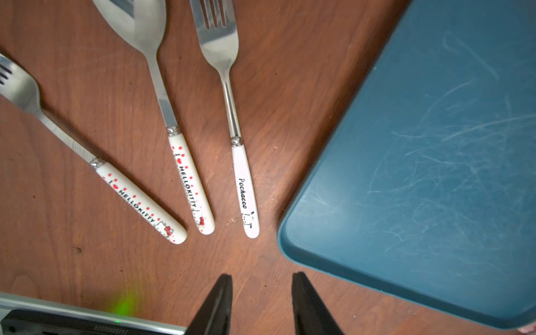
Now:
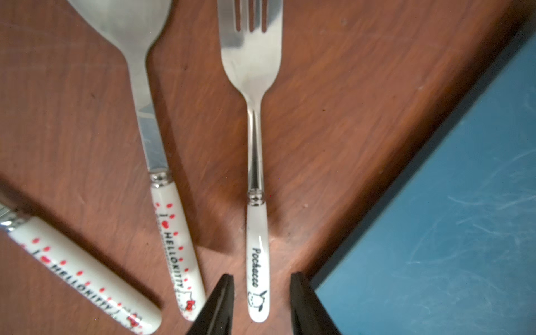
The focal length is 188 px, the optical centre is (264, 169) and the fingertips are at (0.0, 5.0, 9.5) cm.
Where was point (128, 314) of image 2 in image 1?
[165, 226]
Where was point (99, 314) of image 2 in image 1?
[148, 232]
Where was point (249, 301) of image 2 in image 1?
[243, 221]
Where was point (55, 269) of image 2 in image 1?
[121, 193]
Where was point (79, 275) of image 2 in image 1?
[134, 198]
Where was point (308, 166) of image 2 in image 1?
[272, 117]
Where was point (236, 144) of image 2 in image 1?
[218, 105]
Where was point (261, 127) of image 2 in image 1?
[232, 92]
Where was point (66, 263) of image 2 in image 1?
[126, 190]
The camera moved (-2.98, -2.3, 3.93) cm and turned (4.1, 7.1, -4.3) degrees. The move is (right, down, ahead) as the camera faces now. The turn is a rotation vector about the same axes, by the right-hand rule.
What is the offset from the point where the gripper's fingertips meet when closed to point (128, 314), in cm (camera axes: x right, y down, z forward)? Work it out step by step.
Same point in image 1: (165, 226)
Lens distortion: small
With the camera's turn undone = (165, 226) rotated by (-4.1, -7.1, 4.3) degrees = (125, 237)
Shift in y = 237 − 314 = -77 px
Pixels from centre = 237 − 169 = 68 px
Depth = (focal length × move down − pixels from centre × move ahead) ÷ shift = (188 × (-2.3) − 68 × 3.93) ÷ (-77) = (-432.4 − 267.24) ÷ (-77) = -699.64 ÷ (-77) = 9.1 cm
Right of the camera ≈ -6.6 cm
Down from the camera ≈ 6.6 cm
From the fingertips = (right, down, depth) − fingertips = (-6.6, 6.6, 9.1) − (0.0, 5.0, 9.5) = (-6.6, 1.6, -0.4) cm
Between the fingers? no
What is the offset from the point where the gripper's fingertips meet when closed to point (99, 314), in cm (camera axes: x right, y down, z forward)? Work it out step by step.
Same point in image 1: (148, 232)
Lens distortion: small
With the camera's turn undone = (148, 232) rotated by (-4.1, -7.1, 4.3) degrees = (103, 243)
Shift in y = 243 − 314 = -71 px
Pixels from centre = 243 − 169 = 74 px
Depth = (focal length × move down − pixels from centre × move ahead) ÷ shift = (188 × (-2.3) − 74 × 3.93) ÷ (-71) = (-432.4 − 290.82) ÷ (-71) = -723.22 ÷ (-71) = 10.2 cm
Right of the camera ≈ -9.0 cm
Down from the camera ≈ 7.4 cm
From the fingertips = (right, down, depth) − fingertips = (-9.0, 7.4, 10.2) − (0.0, 5.0, 9.5) = (-9.0, 2.4, 0.7) cm
Between the fingers? no
